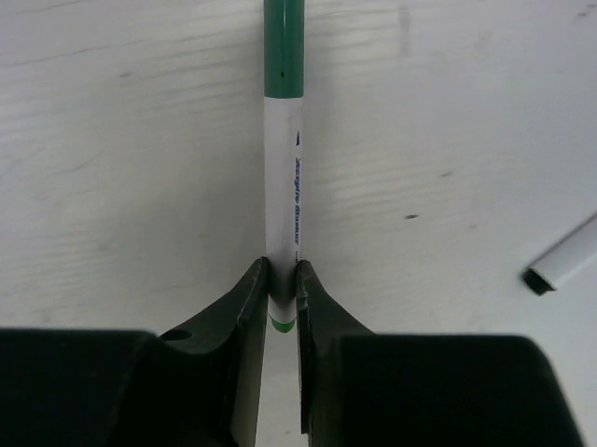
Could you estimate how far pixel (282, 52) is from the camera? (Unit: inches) 4.2
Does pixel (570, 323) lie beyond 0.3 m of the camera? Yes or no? no
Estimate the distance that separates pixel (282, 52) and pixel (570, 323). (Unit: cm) 18.7
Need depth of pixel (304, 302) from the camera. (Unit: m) 0.100
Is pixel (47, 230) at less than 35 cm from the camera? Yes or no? yes
